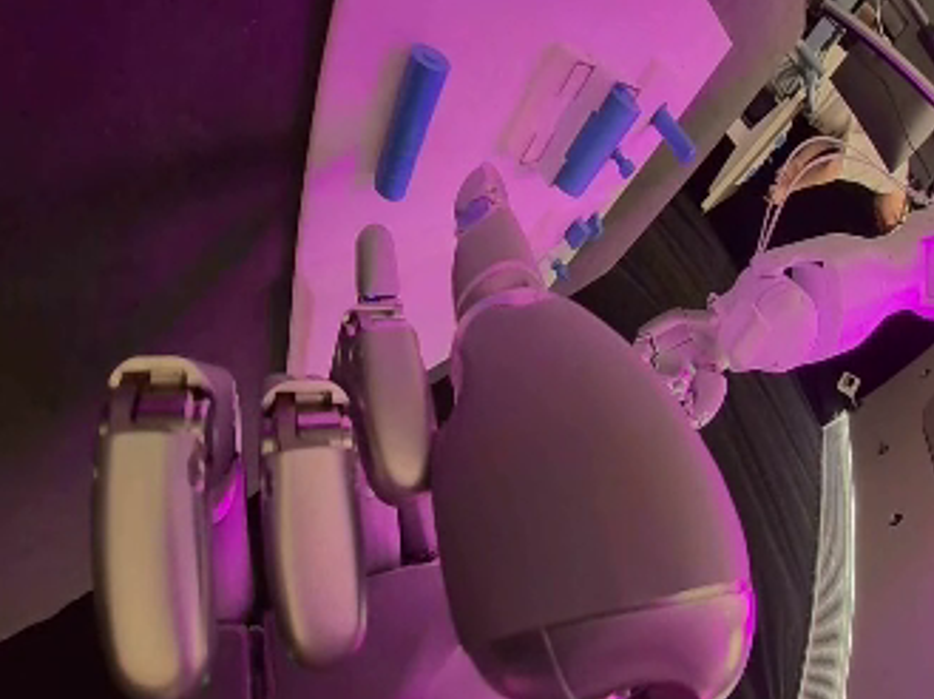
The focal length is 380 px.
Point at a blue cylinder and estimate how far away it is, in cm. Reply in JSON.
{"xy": [427, 69], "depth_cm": 11.1}
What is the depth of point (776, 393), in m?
1.797
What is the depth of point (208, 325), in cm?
15.3
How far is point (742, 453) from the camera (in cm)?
148.9
